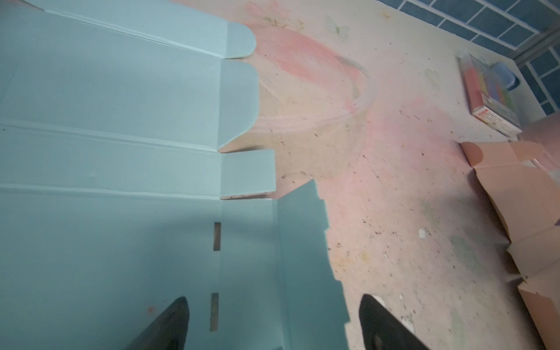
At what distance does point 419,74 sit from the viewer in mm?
332

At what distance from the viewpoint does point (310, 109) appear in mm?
225

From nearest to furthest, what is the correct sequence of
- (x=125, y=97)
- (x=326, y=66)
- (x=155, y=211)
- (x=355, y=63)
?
1. (x=155, y=211)
2. (x=125, y=97)
3. (x=326, y=66)
4. (x=355, y=63)

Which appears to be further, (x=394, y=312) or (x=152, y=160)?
(x=394, y=312)

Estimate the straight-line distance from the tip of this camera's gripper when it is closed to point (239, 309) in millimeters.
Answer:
58

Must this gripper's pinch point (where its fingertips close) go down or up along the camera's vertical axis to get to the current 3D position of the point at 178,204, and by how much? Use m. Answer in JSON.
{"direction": "up", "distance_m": 0.042}

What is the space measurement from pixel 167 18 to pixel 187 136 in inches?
5.22

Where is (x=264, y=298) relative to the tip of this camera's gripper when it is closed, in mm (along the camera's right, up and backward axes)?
(-5, -24, -53)

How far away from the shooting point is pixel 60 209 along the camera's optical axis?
12.6 centimetres

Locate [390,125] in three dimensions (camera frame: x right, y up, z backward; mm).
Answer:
(158, 82, -262)

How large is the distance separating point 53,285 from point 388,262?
0.25 metres

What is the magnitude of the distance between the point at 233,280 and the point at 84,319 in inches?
3.40

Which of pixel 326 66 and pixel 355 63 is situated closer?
pixel 326 66

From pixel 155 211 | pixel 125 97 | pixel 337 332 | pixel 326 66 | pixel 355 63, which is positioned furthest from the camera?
pixel 355 63

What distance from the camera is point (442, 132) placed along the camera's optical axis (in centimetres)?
29.6

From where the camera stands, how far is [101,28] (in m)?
0.18

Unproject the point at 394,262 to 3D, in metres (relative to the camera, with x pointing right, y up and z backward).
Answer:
(0.120, -0.066, -0.193)

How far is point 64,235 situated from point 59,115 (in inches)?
3.32

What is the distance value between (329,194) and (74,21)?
269 mm

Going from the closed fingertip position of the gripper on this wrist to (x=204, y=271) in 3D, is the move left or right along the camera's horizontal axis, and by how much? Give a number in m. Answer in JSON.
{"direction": "left", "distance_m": 0.048}

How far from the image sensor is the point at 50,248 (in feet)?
0.39

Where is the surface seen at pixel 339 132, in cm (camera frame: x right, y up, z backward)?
(7.8, 6.3, -22.7)

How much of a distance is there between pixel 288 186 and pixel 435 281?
178mm

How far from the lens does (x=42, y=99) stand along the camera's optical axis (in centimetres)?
14.4

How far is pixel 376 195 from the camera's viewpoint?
21.4cm

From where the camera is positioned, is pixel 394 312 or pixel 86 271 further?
pixel 394 312

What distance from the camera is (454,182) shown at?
265 millimetres
